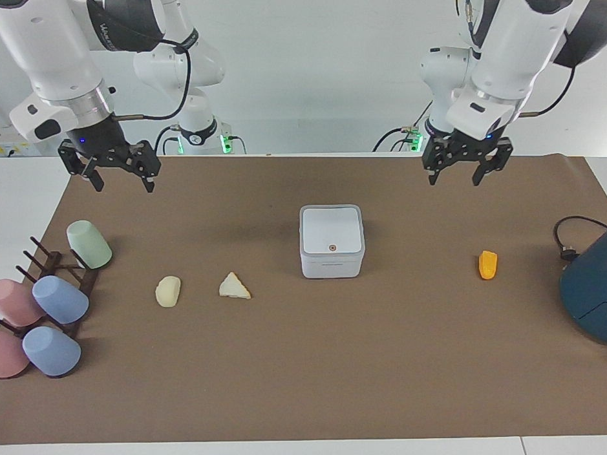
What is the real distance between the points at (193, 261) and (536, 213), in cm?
94.9
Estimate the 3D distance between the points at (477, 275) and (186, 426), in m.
0.748
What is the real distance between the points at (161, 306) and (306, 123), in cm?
126.5
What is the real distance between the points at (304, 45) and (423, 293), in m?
1.153
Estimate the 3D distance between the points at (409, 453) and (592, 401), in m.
0.411
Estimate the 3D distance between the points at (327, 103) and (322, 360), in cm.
131.7
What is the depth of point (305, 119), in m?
1.921
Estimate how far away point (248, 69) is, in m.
1.682
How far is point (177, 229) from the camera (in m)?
1.071
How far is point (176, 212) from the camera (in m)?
1.104
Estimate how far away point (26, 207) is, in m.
1.101
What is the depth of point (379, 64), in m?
1.692
